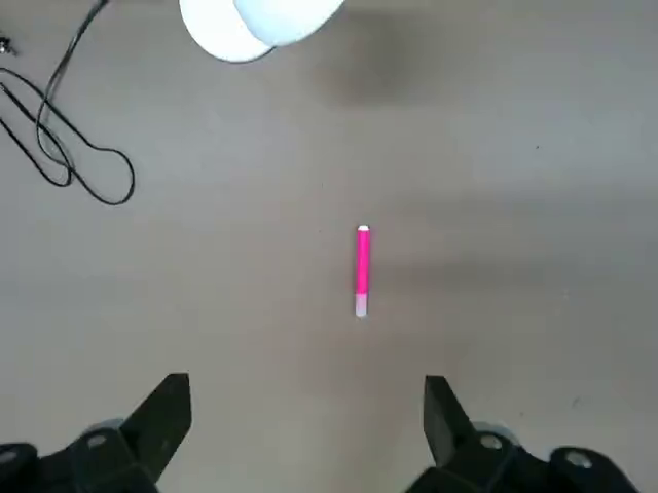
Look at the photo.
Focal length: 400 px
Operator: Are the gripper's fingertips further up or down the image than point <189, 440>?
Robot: up
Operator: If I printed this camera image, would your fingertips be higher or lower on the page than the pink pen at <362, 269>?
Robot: lower
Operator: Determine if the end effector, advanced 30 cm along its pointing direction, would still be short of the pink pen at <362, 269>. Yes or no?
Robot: yes
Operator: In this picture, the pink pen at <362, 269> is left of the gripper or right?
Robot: right
